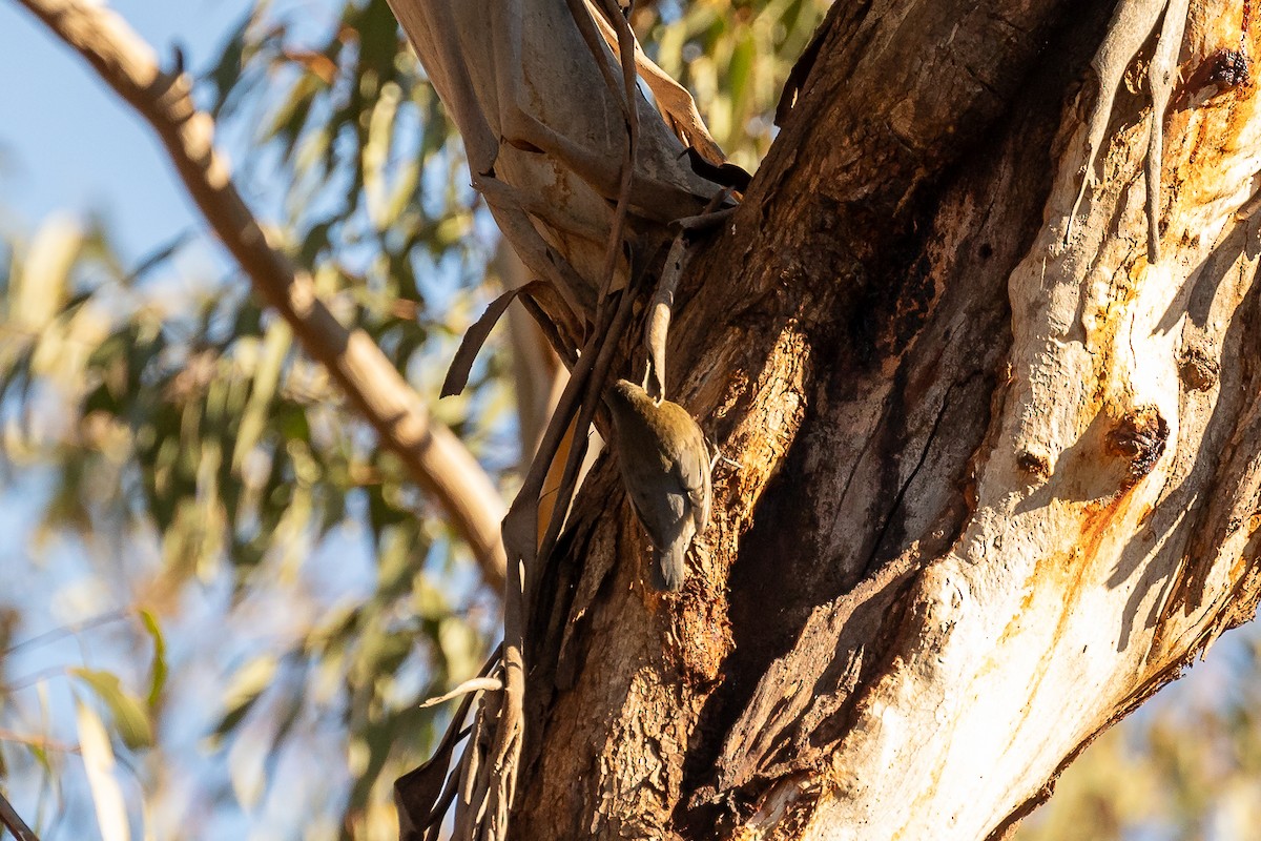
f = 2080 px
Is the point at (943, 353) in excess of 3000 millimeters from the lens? Nope.
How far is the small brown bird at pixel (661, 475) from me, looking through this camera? Approximately 1042 millimeters.
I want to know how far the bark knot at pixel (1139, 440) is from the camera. Approximately 1066 millimeters.
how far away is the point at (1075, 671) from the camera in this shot Approximately 1082 millimeters.
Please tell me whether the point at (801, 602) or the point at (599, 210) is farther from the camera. The point at (599, 210).
